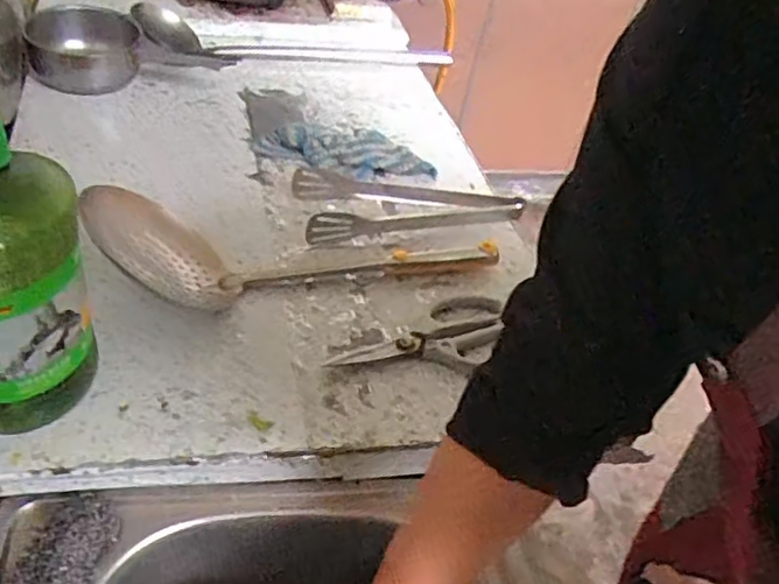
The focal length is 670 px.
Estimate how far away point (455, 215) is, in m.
0.779
